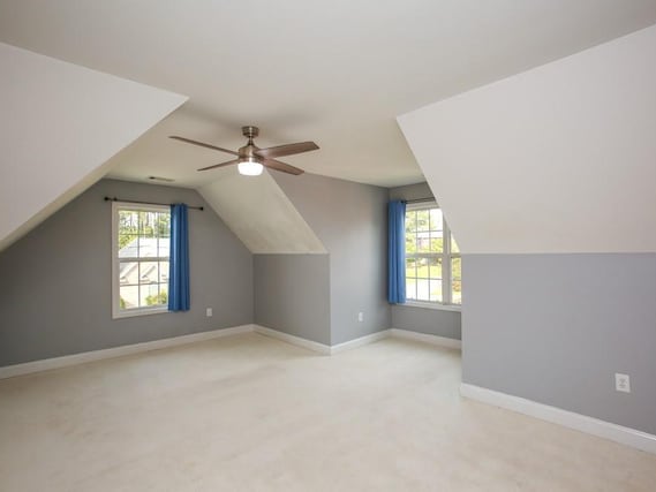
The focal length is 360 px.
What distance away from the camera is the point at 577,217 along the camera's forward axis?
2.51 metres

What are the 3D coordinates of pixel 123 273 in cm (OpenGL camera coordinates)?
(-284, -39, -511)

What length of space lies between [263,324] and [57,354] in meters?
2.71

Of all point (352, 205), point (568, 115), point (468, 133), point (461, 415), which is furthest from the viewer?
point (352, 205)

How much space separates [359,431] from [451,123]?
2.38 m

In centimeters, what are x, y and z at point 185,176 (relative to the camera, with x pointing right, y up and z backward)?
(-189, 92, -483)

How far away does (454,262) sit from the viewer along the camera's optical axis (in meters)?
5.01

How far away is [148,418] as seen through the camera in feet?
10.0

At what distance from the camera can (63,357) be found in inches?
178

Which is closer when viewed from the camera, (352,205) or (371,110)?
(371,110)

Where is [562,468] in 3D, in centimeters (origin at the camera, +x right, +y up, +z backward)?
(147, -139, -219)

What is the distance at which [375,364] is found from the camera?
4302 millimetres

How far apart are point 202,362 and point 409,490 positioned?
10.6ft

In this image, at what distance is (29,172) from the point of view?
2247 mm

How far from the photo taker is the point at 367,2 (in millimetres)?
1543

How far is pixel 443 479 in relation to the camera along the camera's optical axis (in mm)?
2129

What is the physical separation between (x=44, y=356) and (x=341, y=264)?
377 centimetres

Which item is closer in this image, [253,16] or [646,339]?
[253,16]

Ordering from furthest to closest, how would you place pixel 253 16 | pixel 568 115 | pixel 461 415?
pixel 461 415
pixel 568 115
pixel 253 16

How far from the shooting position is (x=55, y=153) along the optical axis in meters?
2.26

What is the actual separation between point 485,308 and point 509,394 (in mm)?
751

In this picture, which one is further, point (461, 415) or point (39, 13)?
point (461, 415)

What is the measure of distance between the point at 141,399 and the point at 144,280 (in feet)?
7.44
